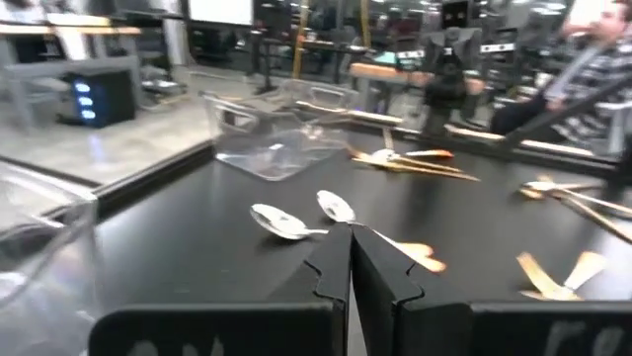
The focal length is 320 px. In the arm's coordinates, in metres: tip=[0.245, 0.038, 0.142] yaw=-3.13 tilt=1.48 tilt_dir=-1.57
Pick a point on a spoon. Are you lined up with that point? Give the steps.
Spoon: pixel (275, 221)
Spot straight below the gripper: below the image
Gap right in the image ≈ -0.047 m
Gap up in the image ≈ 0.208 m
Image right, in the arm's axes = (cos(yaw), sin(yaw)) = (cos(-3.13), sin(-3.13)) = (-1.000, -0.012)
Image up, in the arm's axes = (-sin(yaw), cos(yaw)) = (0.012, -1.000)
Move = gap right × image right + gap up × image up = -0.047 × (-1.000, -0.012) + 0.208 × (0.012, -1.000) = (0.049, -0.207) m
Goal = tip + move = (0.245, 0.038) + (0.049, -0.207) = (0.294, -0.169) m
Distance to move = √(0.049² + (-0.207)²) = 0.213 m
Lined up (within 0.02 m)? 0.213 ≥ 0.02, so no
